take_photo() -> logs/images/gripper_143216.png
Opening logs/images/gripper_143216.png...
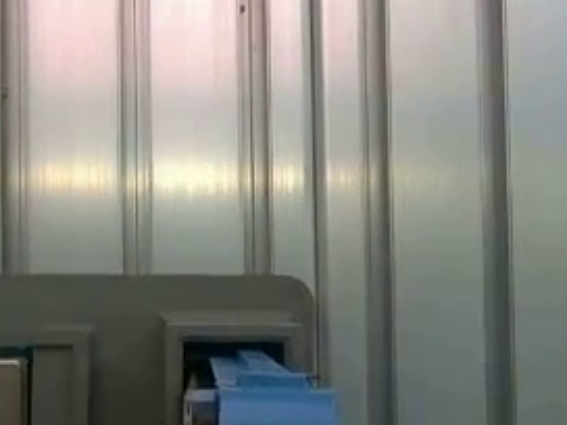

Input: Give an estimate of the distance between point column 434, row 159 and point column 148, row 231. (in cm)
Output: About 9.9 cm.
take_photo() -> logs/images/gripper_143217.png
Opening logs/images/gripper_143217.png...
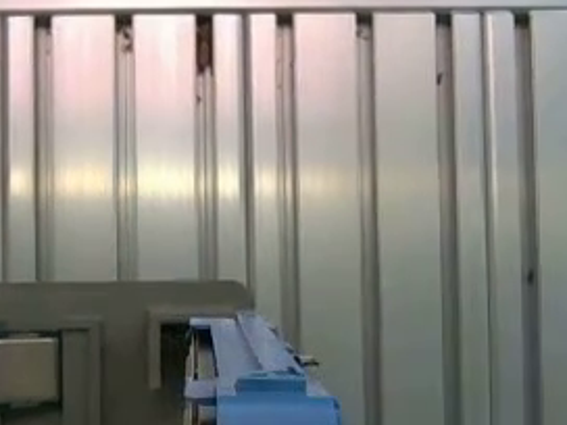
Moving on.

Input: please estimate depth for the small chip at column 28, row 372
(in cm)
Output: Its depth is about 37.3 cm.
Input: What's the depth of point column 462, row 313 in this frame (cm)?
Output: 41.8 cm from the camera.
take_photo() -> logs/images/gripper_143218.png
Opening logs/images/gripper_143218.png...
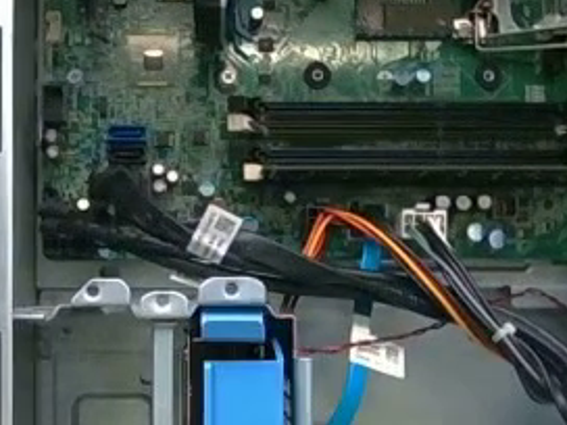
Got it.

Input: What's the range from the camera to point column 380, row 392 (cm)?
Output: Roughly 37.5 cm.
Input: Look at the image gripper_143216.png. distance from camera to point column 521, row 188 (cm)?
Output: Approximately 28.8 cm.
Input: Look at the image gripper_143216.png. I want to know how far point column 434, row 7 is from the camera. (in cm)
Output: About 29.1 cm.
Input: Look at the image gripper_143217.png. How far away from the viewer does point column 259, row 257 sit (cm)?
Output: The depth is 40.8 cm.
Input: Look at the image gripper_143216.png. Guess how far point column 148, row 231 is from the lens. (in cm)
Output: It's about 27.1 cm away.
